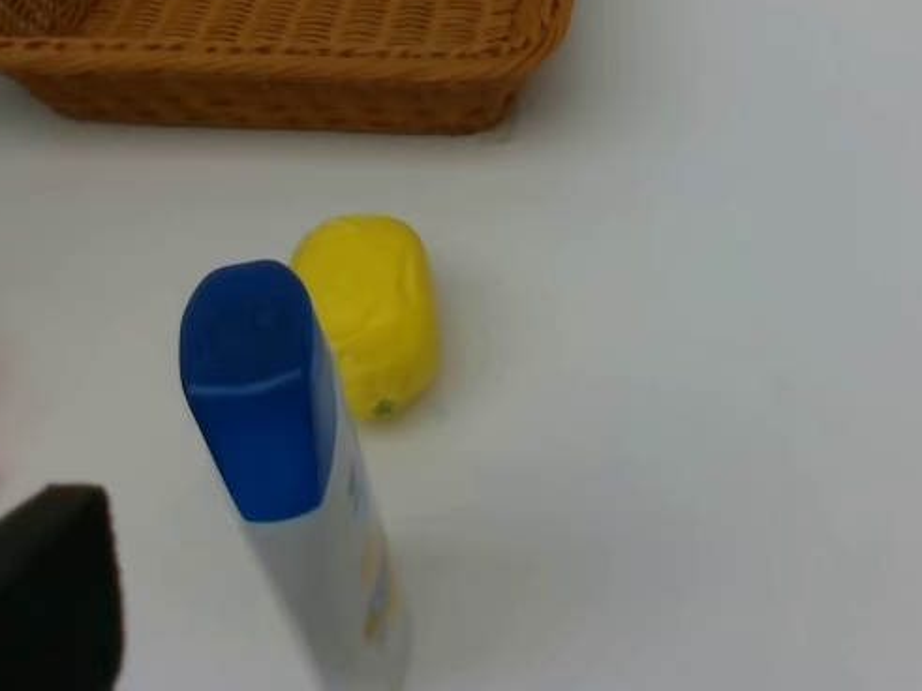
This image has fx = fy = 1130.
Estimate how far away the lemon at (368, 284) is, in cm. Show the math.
Real span ≈ 7.6 cm
Edges: (342, 219), (414, 396)
Span in the image = √((414 − 342)² + (396 − 219)²) = 191 px
Depth = focal length × real span / span in the image = 1130 × 7.6 / 191 = 45.0 cm
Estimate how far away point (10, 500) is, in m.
0.431
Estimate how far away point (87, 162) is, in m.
0.558
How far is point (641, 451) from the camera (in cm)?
42.9
